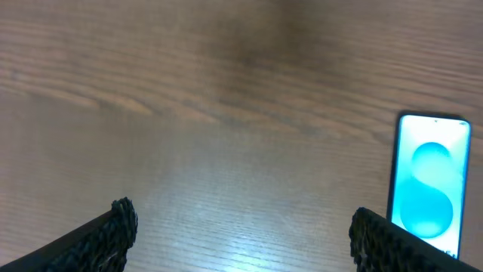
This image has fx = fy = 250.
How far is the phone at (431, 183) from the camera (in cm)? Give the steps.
Actual size: about 7.8 cm
Edge pixels: (389, 180), (465, 187)
Size in the image = sqrt((465 - 389)^2 + (187 - 180)^2) = 76 px
Depth = focal length * actual size / size in the image = 250 * 7.8 / 76 = 25.7 cm
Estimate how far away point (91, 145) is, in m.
0.270
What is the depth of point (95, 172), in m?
0.270
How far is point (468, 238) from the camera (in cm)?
26.6
